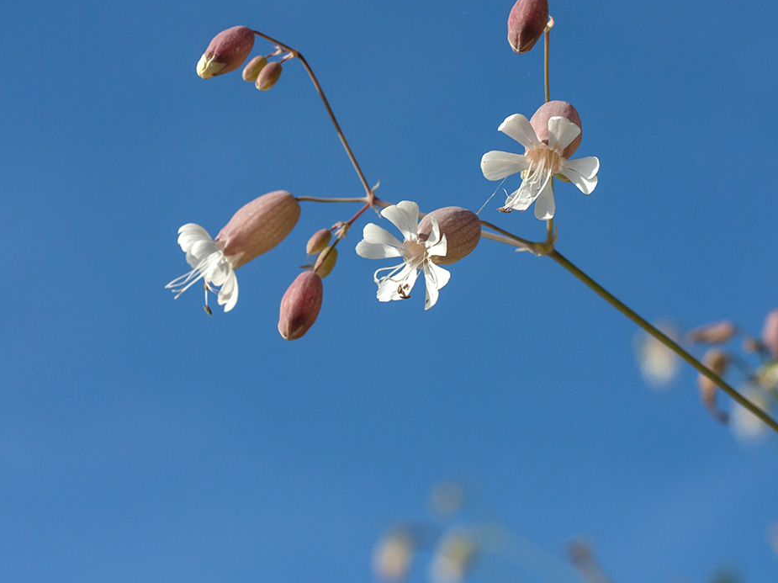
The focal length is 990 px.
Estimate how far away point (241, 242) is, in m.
0.164
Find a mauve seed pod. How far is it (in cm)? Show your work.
Position in the image: (259, 227)
Opposite edges: (224, 254), (295, 198)
Size in pixels = sqrt((295 - 224)^2 + (254 - 198)^2) = 90 px
True size ≈ 1.5 cm
Depth = focal length * true size / size in pixels = 990 * 1.5 / 90 = 16.5 cm
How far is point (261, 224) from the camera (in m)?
0.162
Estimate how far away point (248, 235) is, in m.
0.163
